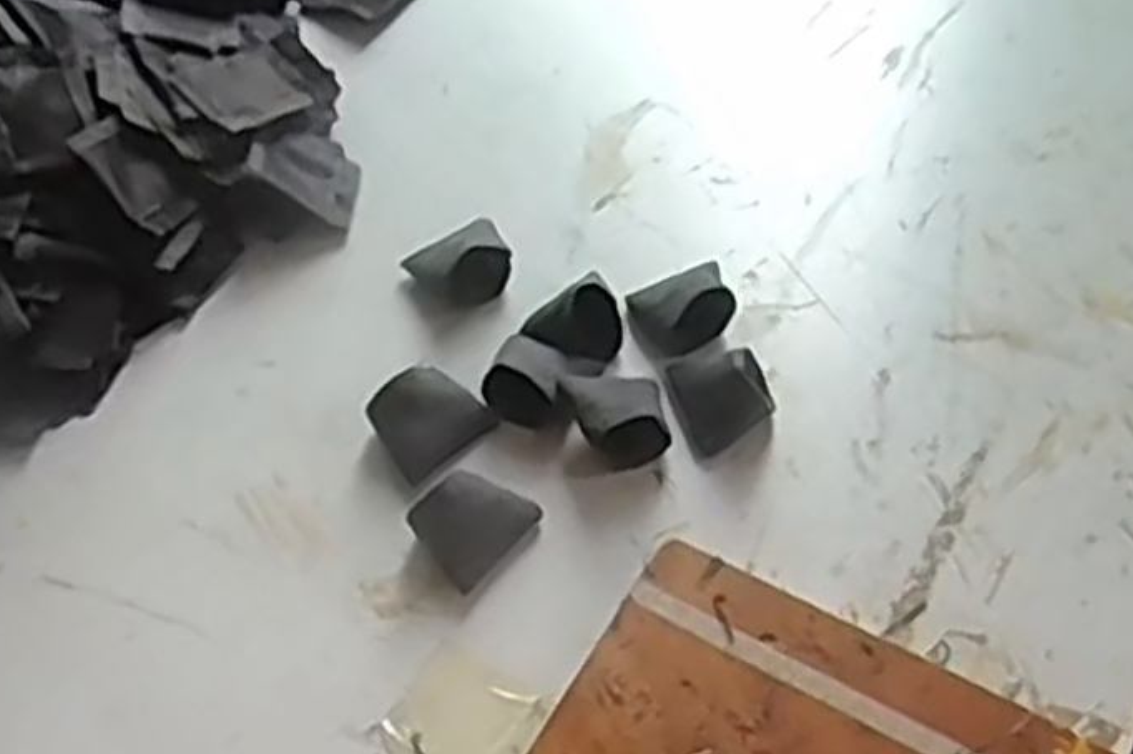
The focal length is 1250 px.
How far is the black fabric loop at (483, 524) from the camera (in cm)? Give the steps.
Edges: (447, 582), (533, 501)
True span ≈ 4.4 cm
Span in pixels = sqrt((533 - 447)^2 + (582 - 501)^2) = 118 px
Distance from the camera = focal length * true span / span in pixels = 1250 * 4.4 / 118 = 46.6 cm
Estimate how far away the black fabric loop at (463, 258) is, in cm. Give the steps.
Edges: (422, 292), (509, 247)
True span ≈ 4.2 cm
Span in pixels = sqrt((509 - 422)^2 + (292 - 247)^2) = 98 px
Distance from the camera = focal length * true span / span in pixels = 1250 * 4.2 / 98 = 53.6 cm
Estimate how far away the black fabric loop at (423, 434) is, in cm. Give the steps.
Edges: (389, 460), (475, 395)
True span ≈ 4.2 cm
Span in pixels = sqrt((475 - 389)^2 + (460 - 395)^2) = 108 px
Distance from the camera = focal length * true span / span in pixels = 1250 * 4.2 / 108 = 48.6 cm
